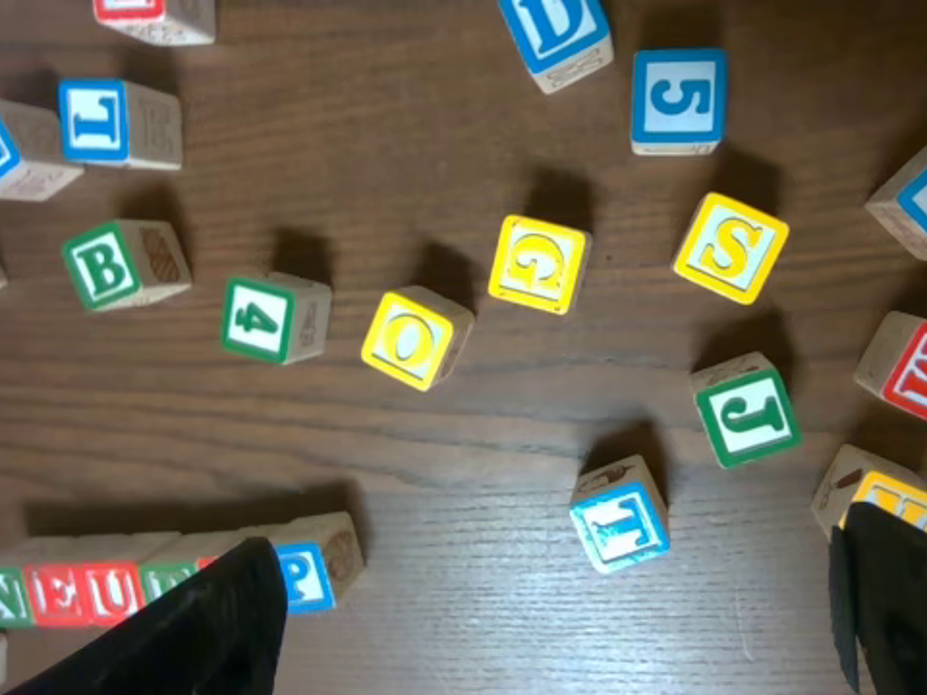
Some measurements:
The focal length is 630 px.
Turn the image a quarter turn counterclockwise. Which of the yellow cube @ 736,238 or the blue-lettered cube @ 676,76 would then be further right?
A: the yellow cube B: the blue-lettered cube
A
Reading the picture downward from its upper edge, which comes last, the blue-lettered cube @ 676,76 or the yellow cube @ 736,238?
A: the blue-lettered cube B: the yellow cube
B
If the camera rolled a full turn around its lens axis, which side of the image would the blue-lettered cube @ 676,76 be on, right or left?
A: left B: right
B
